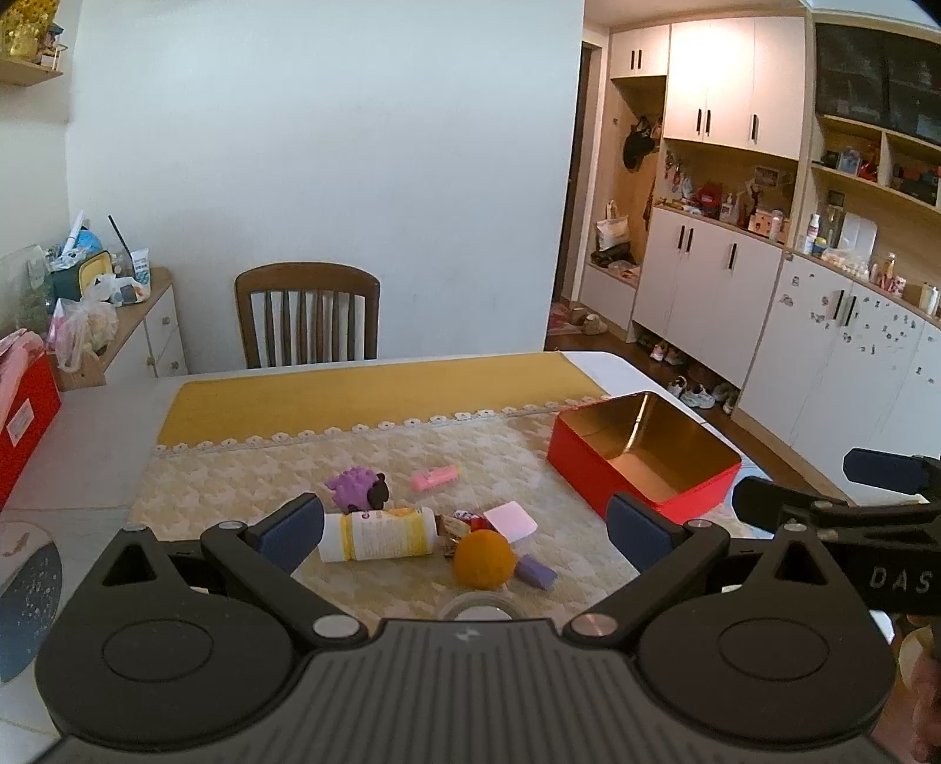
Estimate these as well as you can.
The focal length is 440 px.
To fit around the orange ball @ [485, 560], the fingers should spread 53 millimetres.
The estimated depth of the red box @ [635, 444] from the camera is 599 millimetres.
In camera coordinates, the purple toy @ [357, 489] has a depth of 405 millimetres.
Comparing how far the orange ball @ [485, 560] and the bottle @ [815, 218] are from the camera, the nearer is the orange ball.
A straight line from the red box @ [635, 444] to the bottle @ [815, 218] would be 1965 millimetres long.
